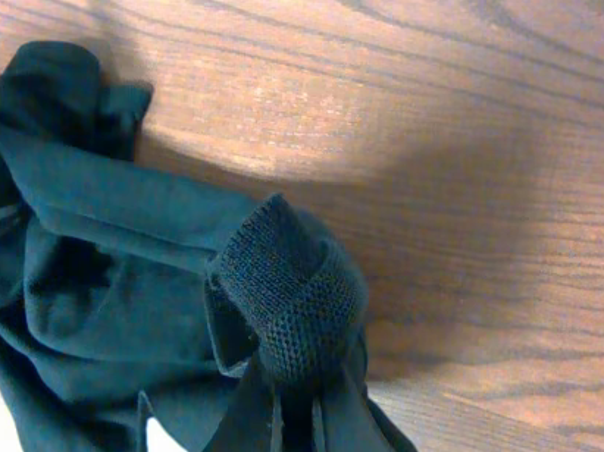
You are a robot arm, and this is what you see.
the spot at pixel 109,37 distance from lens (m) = 0.393
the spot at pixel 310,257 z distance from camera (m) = 0.087
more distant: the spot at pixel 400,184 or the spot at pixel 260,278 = spot at pixel 400,184
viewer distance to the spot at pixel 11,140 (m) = 0.340
